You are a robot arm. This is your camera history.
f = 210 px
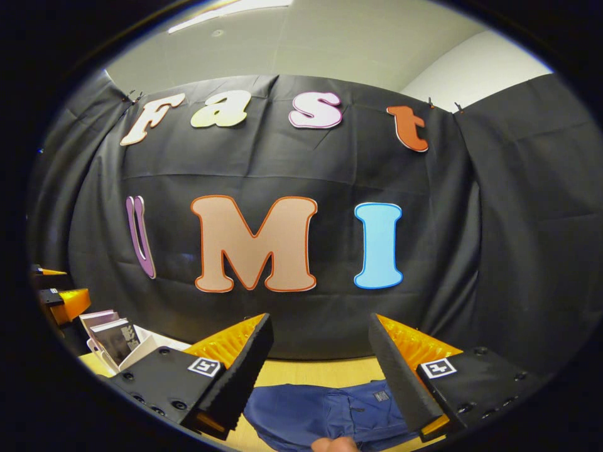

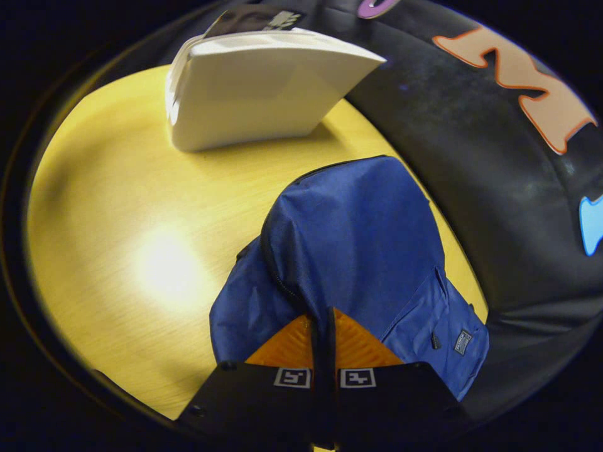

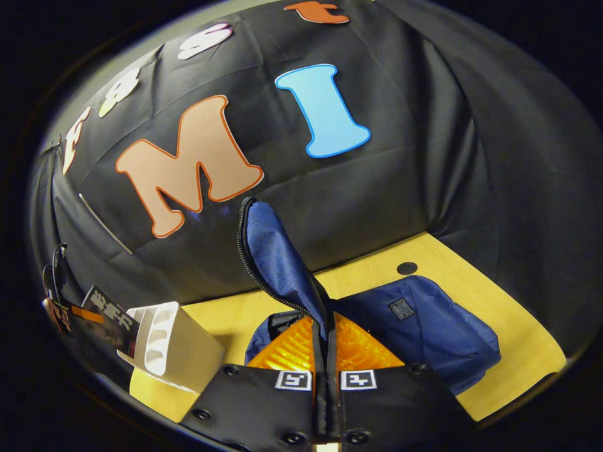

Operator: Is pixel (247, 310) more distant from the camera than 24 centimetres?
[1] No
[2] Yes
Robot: 2
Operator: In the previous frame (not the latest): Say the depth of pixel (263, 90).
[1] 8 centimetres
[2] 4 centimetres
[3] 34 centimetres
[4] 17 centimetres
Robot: 4
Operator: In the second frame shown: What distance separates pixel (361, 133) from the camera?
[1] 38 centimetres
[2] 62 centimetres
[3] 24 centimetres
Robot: 1
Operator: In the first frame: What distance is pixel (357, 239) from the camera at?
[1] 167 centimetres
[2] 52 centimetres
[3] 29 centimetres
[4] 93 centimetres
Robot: 2
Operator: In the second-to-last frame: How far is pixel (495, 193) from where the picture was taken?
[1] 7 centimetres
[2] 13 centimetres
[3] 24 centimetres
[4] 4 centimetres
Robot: 3
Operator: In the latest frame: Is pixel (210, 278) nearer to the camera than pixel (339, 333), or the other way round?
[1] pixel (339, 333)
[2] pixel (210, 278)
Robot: 1
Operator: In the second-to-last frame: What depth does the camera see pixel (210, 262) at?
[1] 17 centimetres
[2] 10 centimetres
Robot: 1
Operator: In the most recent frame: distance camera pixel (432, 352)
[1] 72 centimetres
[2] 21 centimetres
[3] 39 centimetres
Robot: 2
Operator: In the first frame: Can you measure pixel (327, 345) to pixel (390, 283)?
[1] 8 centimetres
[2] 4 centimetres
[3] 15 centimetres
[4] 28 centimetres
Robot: 4
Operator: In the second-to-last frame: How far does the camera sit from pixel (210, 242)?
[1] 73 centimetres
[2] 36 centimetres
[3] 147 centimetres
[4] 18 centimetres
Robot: 4
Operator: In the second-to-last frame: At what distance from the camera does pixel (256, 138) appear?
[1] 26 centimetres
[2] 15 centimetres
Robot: 1
